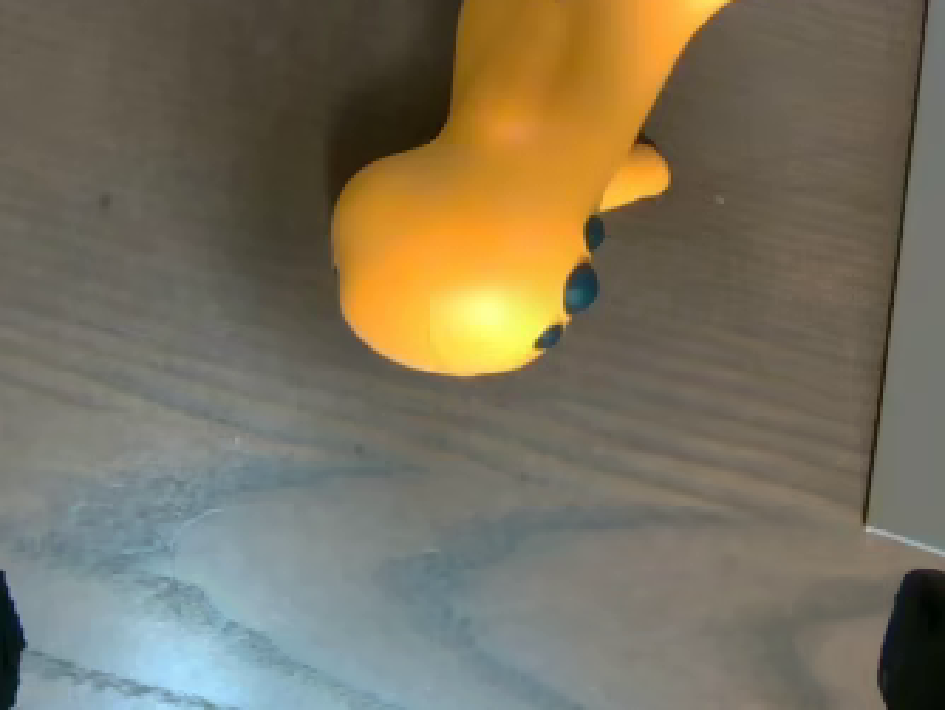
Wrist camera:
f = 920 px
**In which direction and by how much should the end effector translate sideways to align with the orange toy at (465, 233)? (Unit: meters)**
0.007 metres right.

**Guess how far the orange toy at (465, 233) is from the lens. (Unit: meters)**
Estimated at 0.219 metres.

